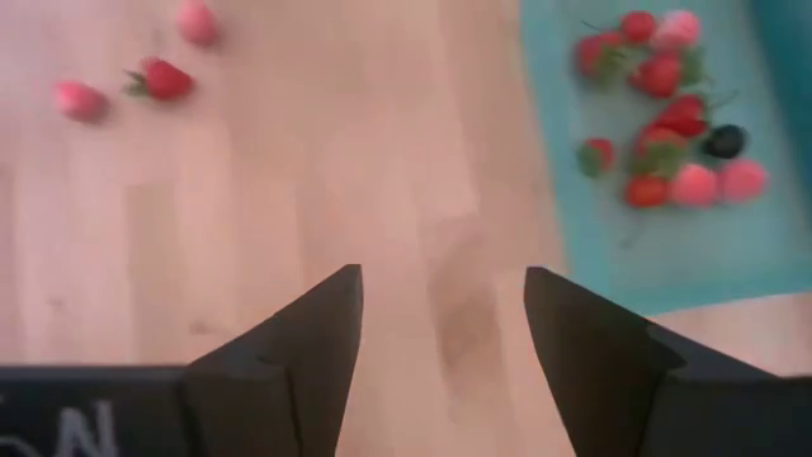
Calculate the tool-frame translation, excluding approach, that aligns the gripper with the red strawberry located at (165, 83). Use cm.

20 left, 5 up

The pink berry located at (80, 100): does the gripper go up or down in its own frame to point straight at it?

up

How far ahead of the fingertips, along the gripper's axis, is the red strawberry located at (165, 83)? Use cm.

25

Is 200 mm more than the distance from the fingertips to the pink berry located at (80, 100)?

No

